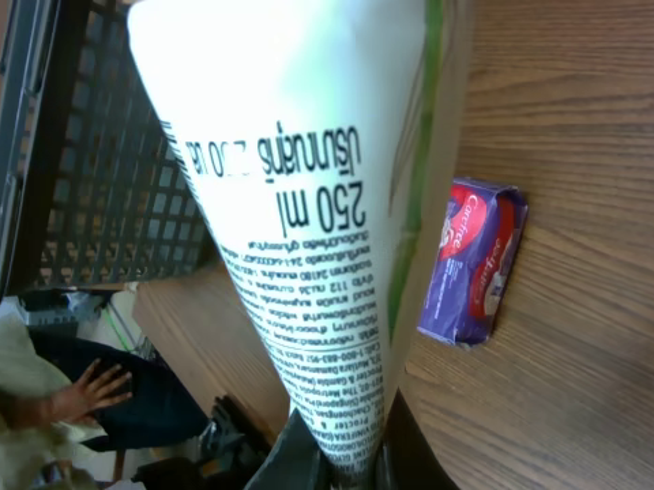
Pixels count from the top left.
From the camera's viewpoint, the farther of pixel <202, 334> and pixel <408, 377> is pixel <202, 334>.
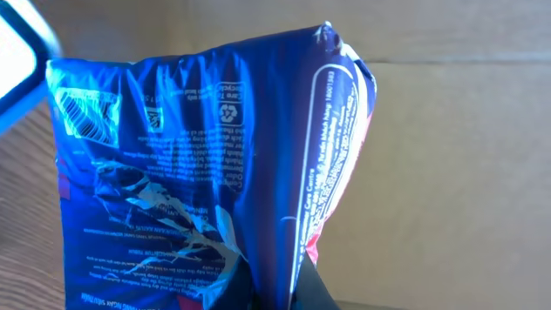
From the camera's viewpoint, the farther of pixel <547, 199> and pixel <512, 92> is pixel <547, 199>.
